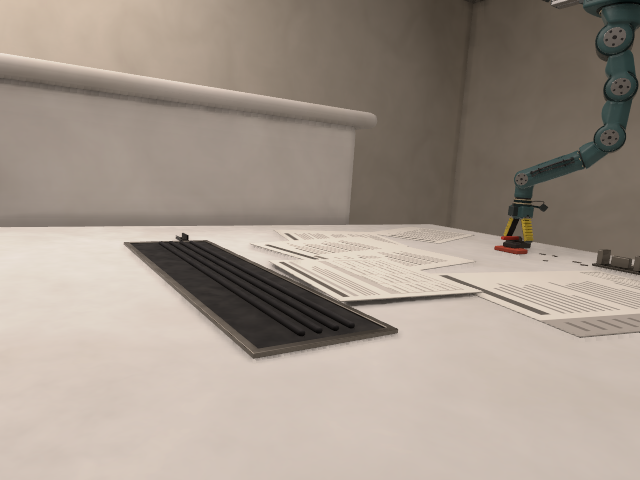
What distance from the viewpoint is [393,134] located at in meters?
4.055

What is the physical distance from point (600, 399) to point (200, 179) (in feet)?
5.489

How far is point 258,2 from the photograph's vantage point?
10.553 feet

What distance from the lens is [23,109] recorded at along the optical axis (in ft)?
5.123

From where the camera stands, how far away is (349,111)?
2250mm

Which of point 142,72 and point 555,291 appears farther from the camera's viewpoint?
point 142,72

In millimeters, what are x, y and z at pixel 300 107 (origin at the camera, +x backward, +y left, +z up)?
(-2093, 89, 602)

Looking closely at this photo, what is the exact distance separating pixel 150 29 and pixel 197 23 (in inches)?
12.26

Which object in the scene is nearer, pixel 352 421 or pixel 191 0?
pixel 352 421

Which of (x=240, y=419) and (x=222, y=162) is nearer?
(x=240, y=419)

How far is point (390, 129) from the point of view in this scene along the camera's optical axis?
402.8 cm

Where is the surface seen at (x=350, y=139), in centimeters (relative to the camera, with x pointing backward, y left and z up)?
(-230.4, -15.2, 50.2)

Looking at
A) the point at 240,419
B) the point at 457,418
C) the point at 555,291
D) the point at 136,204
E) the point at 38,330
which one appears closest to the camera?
the point at 240,419

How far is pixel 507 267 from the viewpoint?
1.366 meters

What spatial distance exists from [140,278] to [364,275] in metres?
0.493

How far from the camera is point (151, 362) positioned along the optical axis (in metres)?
0.559

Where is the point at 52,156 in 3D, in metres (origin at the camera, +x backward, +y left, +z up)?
(-1.628, 0.944, 0.295)

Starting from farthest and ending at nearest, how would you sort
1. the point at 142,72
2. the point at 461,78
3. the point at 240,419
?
1. the point at 461,78
2. the point at 142,72
3. the point at 240,419

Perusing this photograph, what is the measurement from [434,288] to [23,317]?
0.759 m

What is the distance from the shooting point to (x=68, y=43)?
2.653m

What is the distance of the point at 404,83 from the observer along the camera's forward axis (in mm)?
4032

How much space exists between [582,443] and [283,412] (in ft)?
0.955

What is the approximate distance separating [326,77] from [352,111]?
1.488 metres
